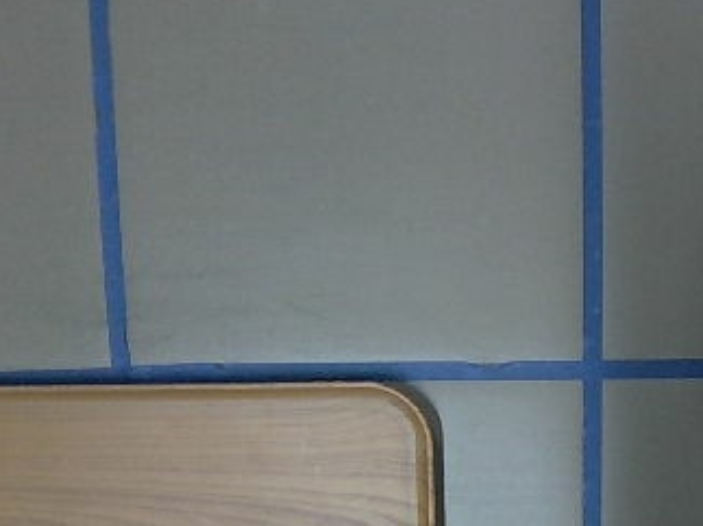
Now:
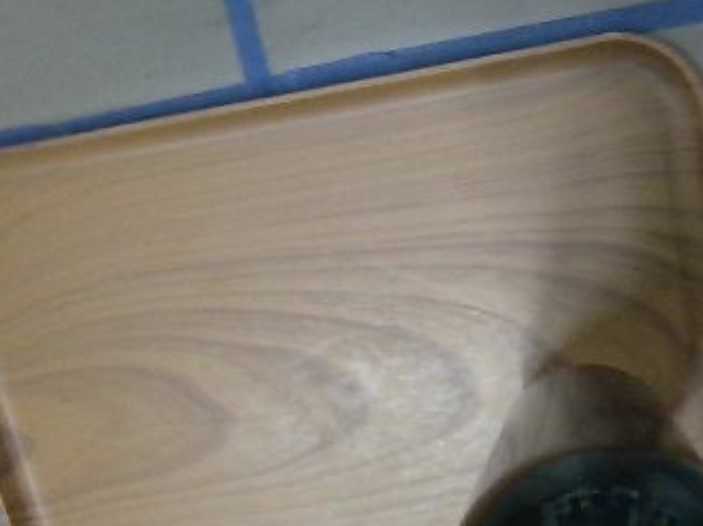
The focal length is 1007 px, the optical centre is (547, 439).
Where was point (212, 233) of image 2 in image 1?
[64, 467]
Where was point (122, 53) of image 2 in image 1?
[25, 334]
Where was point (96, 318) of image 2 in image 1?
out of view
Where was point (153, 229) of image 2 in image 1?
[21, 457]
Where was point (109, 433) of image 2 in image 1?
out of view
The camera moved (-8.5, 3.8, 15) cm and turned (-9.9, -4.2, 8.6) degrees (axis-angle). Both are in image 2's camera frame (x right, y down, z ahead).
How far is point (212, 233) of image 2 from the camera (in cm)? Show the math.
Same point in image 1: (64, 467)
Lens distortion: small
Without the rotation = (64, 467) rotated by (9.9, 4.2, -8.6) degrees = (146, 359)
Disparity in y = 359 − 233 = 126 px
Pixels from centre = 359 − 439 = -80 px
Depth = (focal length × move down − pixels from centre × move ahead) ÷ disparity = (1007 × 3.8 − (-80) × 15) ÷ 126 = (3826.6 − (-1200)) ÷ 126 = 5026.6 ÷ 126 = 39.9 cm
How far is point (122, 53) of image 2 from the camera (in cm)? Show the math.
Same point in image 1: (25, 334)
Lens distortion: small
Without the rotation = (25, 334) rotated by (9.9, 4.2, -8.6) degrees = (81, 235)
Disparity in y = 235 − 53 = 182 px
Pixels from centre = 235 − 439 = -204 px
Depth = (focal length × move down − pixels from centre × move ahead) ÷ disparity = (1007 × 3.8 − (-204) × 15) ÷ 182 = (3826.6 − (-3060)) ÷ 182 = 6886.6 ÷ 182 = 37.8 cm
